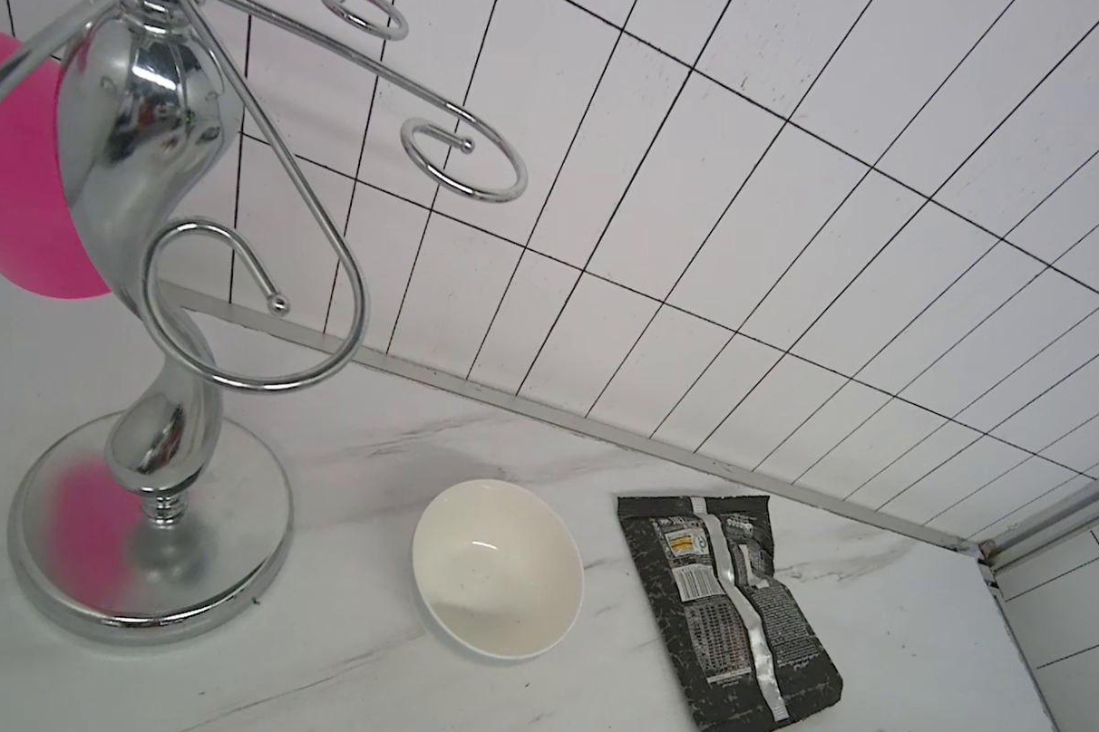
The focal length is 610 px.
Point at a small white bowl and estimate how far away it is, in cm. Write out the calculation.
Position in the image: (494, 549)
Opposite edges: (425, 605), (569, 533)
Size in pixels = √((569 − 425)² + (605 − 533)²) = 161 px
True size ≈ 10.9 cm
Depth = focal length × true size ÷ size in pixels = 610 × 10.9 ÷ 161 = 41.3 cm
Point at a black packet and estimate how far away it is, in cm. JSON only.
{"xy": [742, 669], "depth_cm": 49.1}
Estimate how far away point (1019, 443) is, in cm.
66.5
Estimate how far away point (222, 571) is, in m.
0.37
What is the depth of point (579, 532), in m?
0.52
